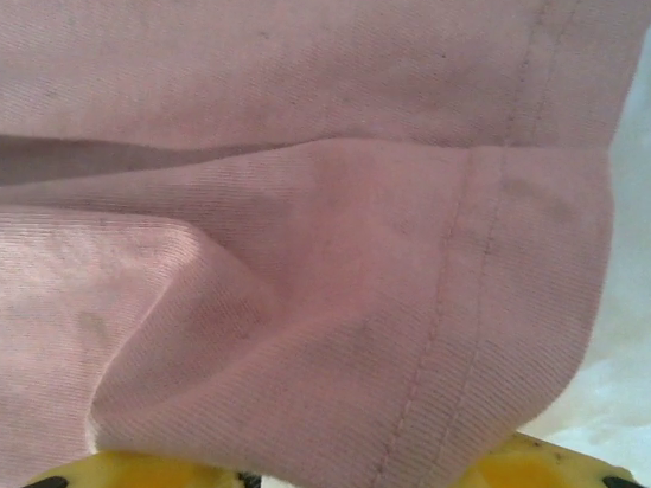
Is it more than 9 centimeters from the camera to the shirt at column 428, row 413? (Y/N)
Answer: N
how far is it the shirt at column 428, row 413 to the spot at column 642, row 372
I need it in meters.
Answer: My estimate is 0.105 meters.
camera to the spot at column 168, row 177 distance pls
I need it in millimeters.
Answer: 99 millimeters from the camera.
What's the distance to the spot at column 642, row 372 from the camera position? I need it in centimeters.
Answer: Depth: 13.2 centimeters.
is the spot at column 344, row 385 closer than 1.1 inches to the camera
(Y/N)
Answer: N
